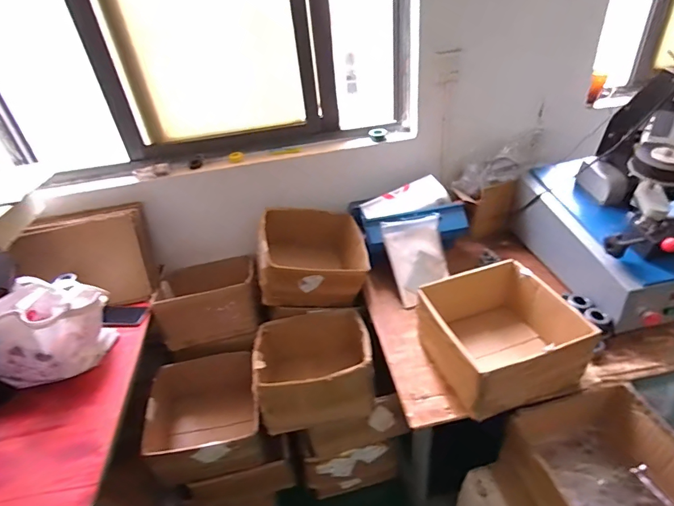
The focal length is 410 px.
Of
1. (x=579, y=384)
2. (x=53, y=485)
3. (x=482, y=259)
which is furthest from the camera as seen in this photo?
(x=482, y=259)

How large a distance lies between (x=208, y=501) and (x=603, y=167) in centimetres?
162.5

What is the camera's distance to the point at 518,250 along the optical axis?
152.5 centimetres

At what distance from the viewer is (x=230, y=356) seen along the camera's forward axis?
137.0 cm

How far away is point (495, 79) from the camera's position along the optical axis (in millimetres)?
1364

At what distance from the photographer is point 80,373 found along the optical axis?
113.6 cm

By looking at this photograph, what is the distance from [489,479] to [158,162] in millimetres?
1421

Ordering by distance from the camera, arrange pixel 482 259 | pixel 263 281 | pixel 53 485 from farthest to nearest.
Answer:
1. pixel 482 259
2. pixel 263 281
3. pixel 53 485

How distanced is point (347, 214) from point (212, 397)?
776 mm

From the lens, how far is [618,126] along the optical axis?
3.859ft

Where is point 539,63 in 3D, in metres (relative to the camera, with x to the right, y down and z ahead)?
(0.676, -0.634, 1.356)

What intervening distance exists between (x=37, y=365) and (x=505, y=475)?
4.141ft

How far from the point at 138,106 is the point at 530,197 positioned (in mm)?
1328

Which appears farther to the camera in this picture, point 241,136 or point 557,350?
point 241,136

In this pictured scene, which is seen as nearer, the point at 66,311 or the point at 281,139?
the point at 66,311

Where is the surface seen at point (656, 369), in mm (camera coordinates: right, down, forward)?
(803, 294, 1023)

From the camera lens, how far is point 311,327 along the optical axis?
1331mm

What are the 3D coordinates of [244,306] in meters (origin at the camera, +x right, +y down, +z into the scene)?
(-0.305, 0.176, 1.340)

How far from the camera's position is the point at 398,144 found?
1492mm

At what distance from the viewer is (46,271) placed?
128.3 centimetres

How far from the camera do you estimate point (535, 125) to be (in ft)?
4.74

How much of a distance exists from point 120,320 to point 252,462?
0.61 m

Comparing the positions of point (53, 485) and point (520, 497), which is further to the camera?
point (520, 497)
